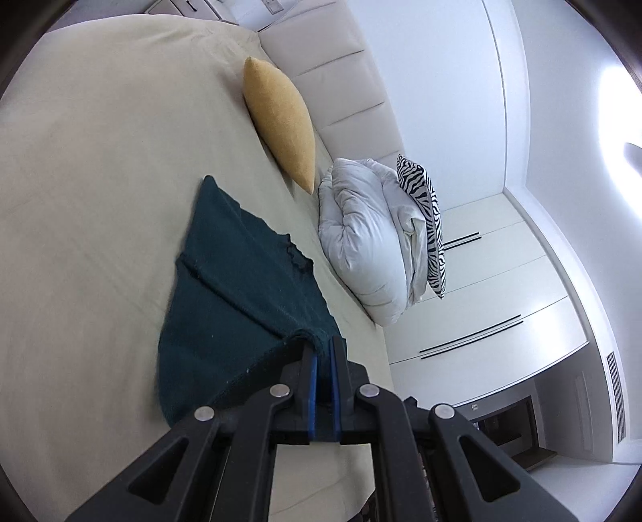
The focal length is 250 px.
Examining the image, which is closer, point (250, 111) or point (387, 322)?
point (250, 111)

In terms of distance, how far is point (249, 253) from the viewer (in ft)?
1.163

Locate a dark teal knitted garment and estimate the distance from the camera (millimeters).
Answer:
(237, 289), 301 millimeters

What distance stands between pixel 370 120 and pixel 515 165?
1.872m

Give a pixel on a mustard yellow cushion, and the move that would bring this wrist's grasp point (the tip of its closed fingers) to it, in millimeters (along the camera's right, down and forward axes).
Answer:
[280,120], offset (-100, -409, 370)

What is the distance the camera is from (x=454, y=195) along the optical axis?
2324mm

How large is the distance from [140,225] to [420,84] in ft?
6.779

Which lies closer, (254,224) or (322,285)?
(254,224)

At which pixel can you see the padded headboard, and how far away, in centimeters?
(341, 68), 115.2 centimeters

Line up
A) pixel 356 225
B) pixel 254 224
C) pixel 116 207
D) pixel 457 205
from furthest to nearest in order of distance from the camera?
1. pixel 457 205
2. pixel 356 225
3. pixel 254 224
4. pixel 116 207

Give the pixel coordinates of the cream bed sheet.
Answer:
(100, 180)

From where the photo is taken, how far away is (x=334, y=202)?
905 mm

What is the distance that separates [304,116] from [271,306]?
0.505 m

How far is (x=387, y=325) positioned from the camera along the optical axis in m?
1.125

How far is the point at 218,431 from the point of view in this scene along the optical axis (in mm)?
61

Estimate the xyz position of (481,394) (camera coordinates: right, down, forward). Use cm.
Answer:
(125.6, 93.1, 148.3)

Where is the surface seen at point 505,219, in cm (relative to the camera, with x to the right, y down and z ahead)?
(197.6, -61.6, 207.6)

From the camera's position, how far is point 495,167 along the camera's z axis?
6.452ft

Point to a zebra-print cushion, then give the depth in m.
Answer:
(429, 215), 0.772 m

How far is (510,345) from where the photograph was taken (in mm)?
1536

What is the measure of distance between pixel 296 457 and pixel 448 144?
7.890 ft

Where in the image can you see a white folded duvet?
(361,233)

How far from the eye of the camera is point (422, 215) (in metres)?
0.773
